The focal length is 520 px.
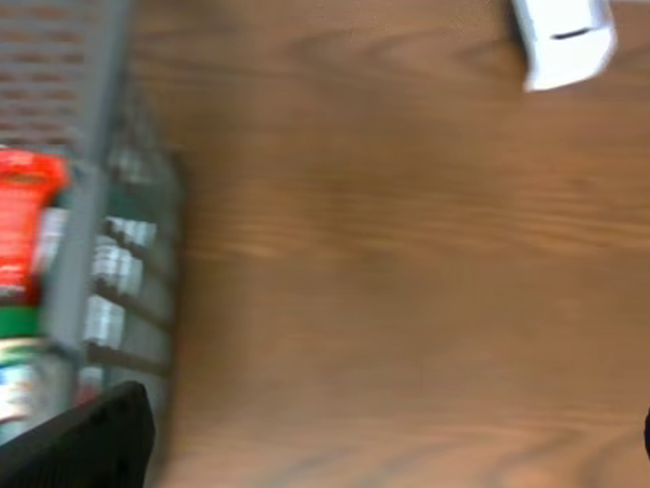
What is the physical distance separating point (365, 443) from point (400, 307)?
0.133 meters

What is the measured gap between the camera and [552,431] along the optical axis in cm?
48.1

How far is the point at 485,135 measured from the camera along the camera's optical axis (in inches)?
22.79

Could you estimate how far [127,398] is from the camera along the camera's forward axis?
9.9cm

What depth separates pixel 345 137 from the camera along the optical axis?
1.919 ft

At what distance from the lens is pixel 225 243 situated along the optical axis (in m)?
0.554

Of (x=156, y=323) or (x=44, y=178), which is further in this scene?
(x=44, y=178)

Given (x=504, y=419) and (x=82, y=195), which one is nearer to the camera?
(x=82, y=195)

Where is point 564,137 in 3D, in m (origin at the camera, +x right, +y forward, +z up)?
(0.280, 0.575, 0.125)

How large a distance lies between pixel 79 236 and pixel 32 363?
191 millimetres

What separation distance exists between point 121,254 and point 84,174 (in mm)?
84

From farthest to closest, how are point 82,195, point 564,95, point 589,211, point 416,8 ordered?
point 416,8
point 564,95
point 589,211
point 82,195

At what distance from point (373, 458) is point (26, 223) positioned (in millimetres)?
374

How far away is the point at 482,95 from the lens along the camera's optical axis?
0.595 meters

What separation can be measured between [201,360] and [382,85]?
35.9cm

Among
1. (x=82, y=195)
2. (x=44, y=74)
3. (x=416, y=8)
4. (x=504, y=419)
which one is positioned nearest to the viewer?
(x=82, y=195)

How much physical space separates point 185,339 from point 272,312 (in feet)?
0.279

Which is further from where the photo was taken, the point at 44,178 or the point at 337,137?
the point at 337,137

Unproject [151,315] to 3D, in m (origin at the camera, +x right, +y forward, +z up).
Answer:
(-0.140, 0.453, -0.058)

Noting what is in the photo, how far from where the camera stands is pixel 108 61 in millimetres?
317

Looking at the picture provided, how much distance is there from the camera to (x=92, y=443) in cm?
8.9

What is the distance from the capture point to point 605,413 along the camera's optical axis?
0.483 m

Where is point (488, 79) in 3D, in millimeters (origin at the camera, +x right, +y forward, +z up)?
(198, 602, 198)
